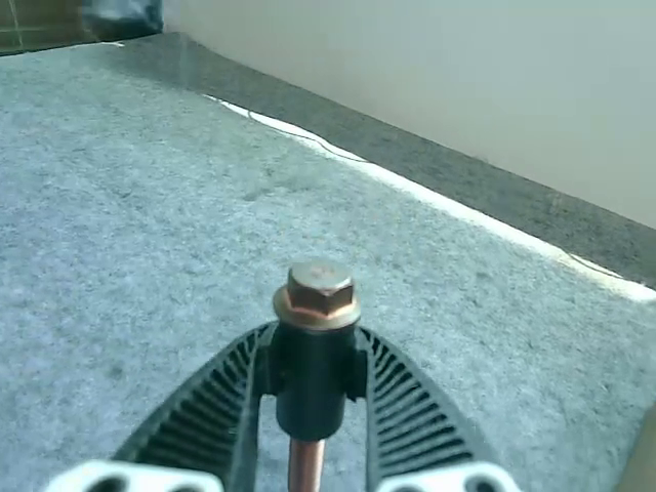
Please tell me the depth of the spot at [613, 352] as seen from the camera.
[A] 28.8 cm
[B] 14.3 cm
A
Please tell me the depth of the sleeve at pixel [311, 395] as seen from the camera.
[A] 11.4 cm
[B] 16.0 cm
A
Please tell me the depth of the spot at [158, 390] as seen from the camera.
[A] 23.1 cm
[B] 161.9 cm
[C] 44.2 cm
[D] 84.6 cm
A
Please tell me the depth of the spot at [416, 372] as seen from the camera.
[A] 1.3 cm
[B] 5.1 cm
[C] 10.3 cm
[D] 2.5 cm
C
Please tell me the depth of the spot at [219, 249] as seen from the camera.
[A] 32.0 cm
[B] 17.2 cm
A
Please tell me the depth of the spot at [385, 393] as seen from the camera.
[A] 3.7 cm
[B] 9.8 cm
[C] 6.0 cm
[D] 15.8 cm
B
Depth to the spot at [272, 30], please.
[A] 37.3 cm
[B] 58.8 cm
B
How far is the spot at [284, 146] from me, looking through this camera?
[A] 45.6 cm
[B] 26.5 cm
A
